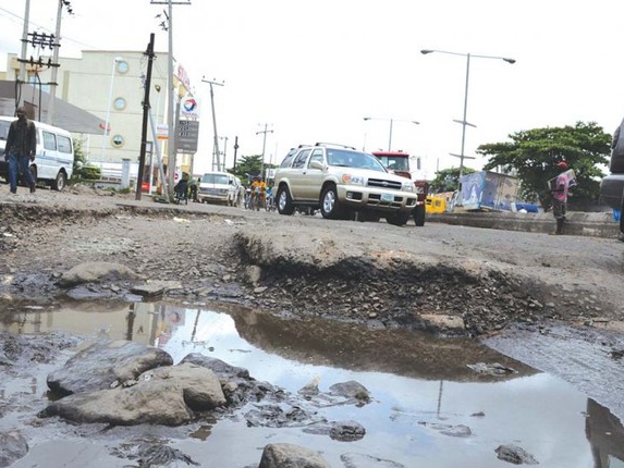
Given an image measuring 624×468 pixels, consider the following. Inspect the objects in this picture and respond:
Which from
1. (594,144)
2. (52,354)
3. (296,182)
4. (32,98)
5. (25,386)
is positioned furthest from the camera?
(594,144)

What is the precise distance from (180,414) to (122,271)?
349 cm

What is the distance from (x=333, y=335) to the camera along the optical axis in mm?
4642

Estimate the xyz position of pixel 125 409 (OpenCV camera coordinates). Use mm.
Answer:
(-774, 731, 2698)

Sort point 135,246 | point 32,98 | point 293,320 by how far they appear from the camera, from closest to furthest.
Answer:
point 293,320 < point 135,246 < point 32,98

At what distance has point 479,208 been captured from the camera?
89.1ft

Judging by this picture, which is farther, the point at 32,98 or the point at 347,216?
the point at 32,98

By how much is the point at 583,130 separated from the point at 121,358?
39902 millimetres

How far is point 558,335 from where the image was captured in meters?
4.61

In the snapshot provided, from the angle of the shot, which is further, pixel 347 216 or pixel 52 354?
pixel 347 216

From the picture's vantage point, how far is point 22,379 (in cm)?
322

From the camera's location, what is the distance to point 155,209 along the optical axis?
969 cm

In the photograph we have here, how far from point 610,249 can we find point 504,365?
4.51m

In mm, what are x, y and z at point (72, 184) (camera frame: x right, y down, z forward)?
(-8644, -1789, 23487)

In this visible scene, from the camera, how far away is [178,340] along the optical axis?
14.3 ft

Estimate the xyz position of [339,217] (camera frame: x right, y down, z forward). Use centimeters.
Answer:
(50, -31, 1172)

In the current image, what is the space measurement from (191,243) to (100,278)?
145 cm

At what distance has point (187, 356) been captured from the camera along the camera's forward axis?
12.2ft

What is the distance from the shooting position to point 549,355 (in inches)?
164

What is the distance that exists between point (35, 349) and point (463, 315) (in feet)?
10.0

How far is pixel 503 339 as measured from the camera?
462 centimetres

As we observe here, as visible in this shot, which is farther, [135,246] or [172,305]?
[135,246]

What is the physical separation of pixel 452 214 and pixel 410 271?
1781 cm
